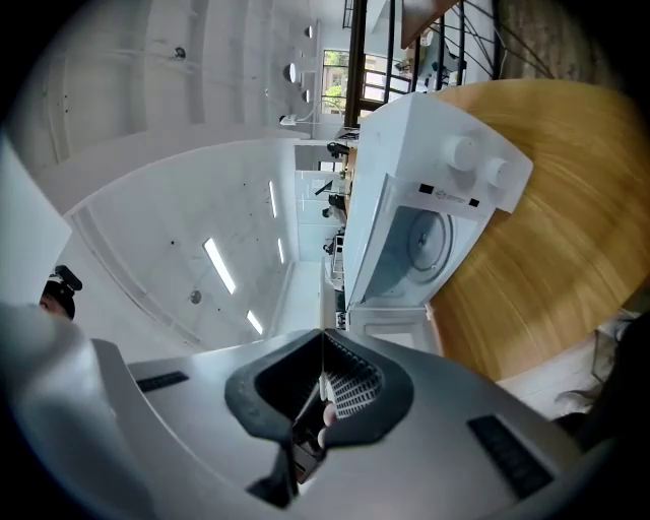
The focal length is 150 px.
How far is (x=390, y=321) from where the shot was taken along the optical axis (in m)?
0.371

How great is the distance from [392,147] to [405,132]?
3.0cm

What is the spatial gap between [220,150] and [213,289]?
119.81 inches

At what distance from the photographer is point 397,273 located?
0.486m

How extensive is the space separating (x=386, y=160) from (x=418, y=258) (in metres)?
0.336

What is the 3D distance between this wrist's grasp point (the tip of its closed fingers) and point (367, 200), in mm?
234

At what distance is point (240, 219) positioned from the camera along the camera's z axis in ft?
12.293

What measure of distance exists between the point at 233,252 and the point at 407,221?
13.469 feet

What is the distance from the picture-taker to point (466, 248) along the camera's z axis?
0.827 feet

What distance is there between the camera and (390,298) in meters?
0.417

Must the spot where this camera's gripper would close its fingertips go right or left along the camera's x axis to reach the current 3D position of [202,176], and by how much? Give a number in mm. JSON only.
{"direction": "left", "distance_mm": 2323}

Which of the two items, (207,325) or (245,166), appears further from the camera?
(245,166)

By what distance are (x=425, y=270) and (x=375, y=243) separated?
0.232 metres

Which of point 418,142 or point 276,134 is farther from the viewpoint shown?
point 276,134

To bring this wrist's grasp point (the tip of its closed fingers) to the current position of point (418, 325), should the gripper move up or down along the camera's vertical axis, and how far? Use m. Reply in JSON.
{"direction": "down", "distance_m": 0.133}

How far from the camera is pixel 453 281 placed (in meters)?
0.314

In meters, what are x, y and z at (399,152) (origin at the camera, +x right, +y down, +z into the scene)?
(0.078, -0.110, 0.135)

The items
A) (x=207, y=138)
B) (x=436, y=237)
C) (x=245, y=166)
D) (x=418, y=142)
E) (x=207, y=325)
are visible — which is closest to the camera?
(x=418, y=142)

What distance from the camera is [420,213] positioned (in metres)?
0.397

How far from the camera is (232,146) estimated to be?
109.80 inches

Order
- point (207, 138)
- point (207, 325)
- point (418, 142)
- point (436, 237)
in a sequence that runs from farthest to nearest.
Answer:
point (207, 325)
point (207, 138)
point (436, 237)
point (418, 142)

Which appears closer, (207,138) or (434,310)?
(434,310)

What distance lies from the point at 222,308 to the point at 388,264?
4043mm

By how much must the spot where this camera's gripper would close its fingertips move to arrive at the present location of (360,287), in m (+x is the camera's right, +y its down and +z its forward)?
(0.084, 0.017, 0.232)

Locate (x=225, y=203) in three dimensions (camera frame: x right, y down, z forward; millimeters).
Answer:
(-2323, -1248, 3097)

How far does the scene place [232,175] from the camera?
10.124 ft

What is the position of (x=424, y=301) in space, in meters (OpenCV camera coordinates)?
(0.276, 0.124, 0.381)
